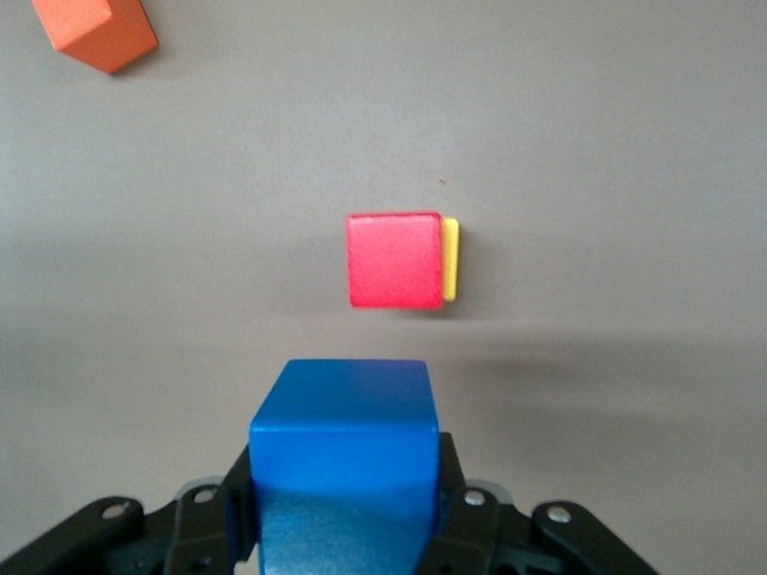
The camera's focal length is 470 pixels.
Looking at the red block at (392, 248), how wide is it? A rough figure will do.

5 cm

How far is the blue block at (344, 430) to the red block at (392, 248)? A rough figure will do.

13 cm

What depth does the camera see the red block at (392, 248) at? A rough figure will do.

24 cm

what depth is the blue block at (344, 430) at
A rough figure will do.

12 cm

